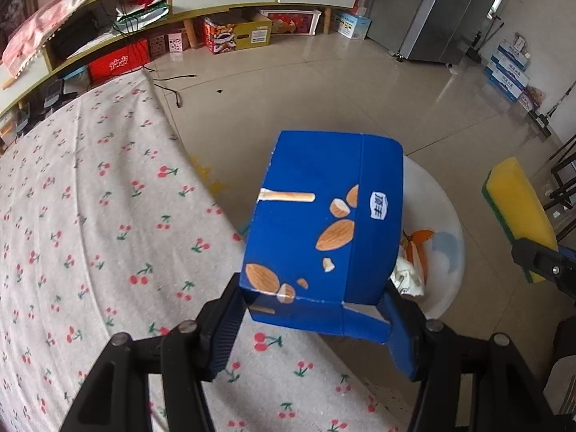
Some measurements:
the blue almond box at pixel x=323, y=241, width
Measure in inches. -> about 2.6 in
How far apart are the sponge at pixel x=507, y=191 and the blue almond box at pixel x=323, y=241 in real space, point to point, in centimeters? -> about 12.4 cm
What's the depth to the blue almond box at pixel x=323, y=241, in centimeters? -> about 10.2 cm
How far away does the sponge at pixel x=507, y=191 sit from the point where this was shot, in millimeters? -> about 118 mm
